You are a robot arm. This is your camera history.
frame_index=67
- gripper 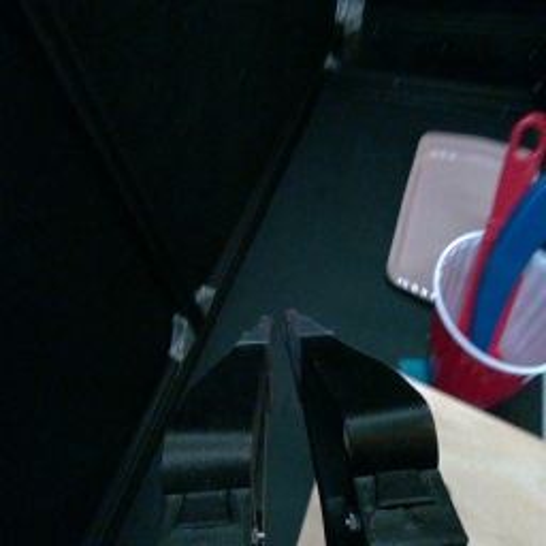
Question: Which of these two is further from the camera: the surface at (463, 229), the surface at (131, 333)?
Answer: the surface at (463, 229)

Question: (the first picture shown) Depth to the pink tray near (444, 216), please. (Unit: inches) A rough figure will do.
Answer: 16 inches

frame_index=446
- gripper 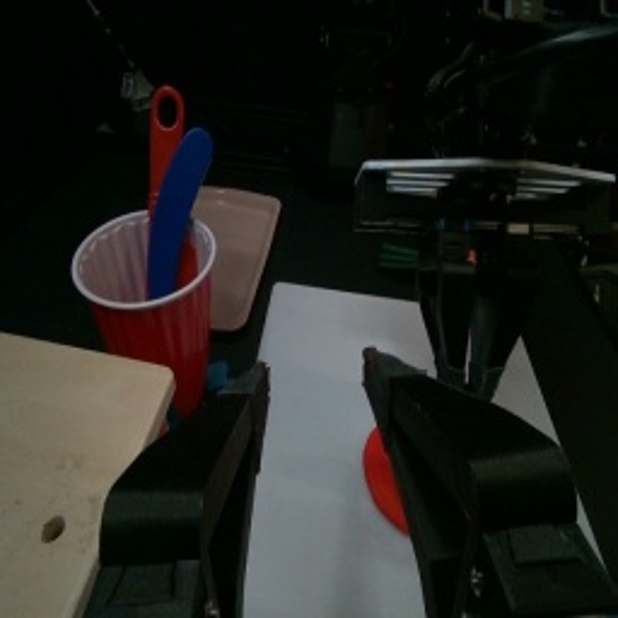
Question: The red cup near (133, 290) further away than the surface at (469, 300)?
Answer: yes

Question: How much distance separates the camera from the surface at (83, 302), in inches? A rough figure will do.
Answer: 15 inches

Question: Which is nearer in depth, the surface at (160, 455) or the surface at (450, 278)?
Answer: the surface at (160, 455)

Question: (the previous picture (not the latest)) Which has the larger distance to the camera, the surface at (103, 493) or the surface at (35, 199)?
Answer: the surface at (103, 493)

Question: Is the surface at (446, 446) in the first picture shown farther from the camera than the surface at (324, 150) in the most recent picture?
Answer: no

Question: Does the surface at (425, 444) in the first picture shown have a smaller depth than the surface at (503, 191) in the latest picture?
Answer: yes

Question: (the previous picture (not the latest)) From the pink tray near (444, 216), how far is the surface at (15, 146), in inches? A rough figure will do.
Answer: 17 inches

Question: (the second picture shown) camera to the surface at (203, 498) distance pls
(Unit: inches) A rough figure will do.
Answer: 3 inches

